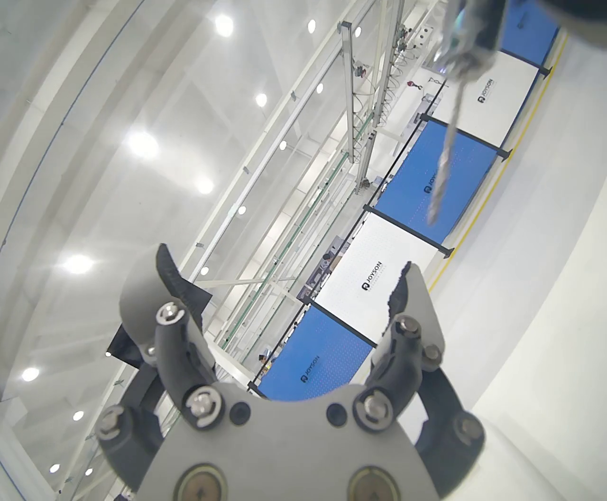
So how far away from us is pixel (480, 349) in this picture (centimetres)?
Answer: The camera is 131.3 centimetres from pixel (480, 349).
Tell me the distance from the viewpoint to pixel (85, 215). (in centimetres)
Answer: The depth is 284.2 centimetres.
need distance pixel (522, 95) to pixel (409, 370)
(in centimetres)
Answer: The distance is about 432.0 centimetres.
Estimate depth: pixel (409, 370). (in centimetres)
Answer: About 7.0 centimetres.
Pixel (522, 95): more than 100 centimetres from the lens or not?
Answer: Yes
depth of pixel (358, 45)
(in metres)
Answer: Somewhere near 4.106 metres.
